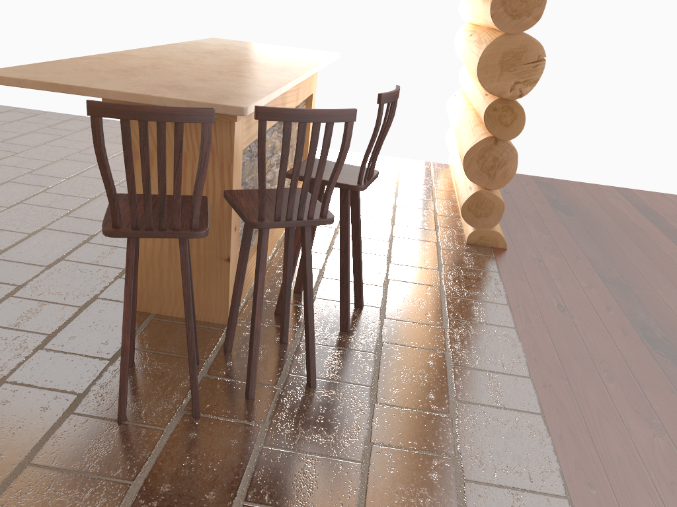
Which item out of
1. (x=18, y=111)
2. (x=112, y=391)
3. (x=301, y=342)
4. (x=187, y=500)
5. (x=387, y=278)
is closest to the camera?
(x=187, y=500)

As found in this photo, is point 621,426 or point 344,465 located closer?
point 344,465

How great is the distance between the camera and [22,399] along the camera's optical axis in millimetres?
2505

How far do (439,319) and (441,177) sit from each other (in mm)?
3331

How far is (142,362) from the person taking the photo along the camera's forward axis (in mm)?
2833

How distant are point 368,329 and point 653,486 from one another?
155 cm

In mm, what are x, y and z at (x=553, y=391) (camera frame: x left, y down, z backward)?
(-1084, 700, -2963)

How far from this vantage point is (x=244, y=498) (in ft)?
7.02

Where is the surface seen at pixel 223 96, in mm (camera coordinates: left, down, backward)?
(510, -697, -2592)

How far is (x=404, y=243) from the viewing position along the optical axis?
15.1 ft

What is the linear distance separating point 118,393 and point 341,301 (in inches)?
48.5

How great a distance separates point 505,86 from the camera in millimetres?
4177

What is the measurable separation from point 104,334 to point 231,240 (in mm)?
811

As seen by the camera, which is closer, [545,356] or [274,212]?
[274,212]

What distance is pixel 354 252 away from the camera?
3.41 meters

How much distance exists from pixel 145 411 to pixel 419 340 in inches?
59.4

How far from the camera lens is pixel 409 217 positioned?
17.0 ft

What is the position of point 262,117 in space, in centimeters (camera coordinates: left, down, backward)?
(27, -49, -212)

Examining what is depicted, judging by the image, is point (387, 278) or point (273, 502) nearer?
point (273, 502)

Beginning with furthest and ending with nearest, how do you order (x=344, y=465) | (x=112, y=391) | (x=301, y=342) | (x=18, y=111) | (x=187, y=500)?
(x=18, y=111), (x=301, y=342), (x=112, y=391), (x=344, y=465), (x=187, y=500)

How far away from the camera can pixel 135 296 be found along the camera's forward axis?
8.49ft

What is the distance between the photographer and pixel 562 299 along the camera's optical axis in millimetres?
3975

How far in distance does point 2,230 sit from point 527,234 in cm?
411
